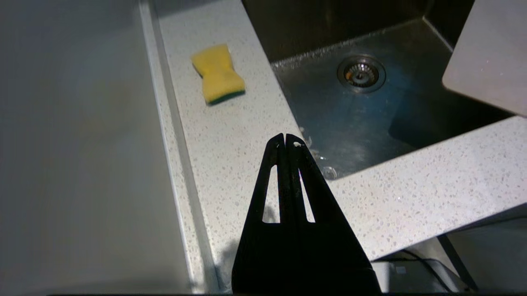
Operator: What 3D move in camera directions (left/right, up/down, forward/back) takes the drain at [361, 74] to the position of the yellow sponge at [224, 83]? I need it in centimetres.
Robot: 28 left, 8 down, 23 back
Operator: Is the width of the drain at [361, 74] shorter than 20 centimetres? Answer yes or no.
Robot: Yes.
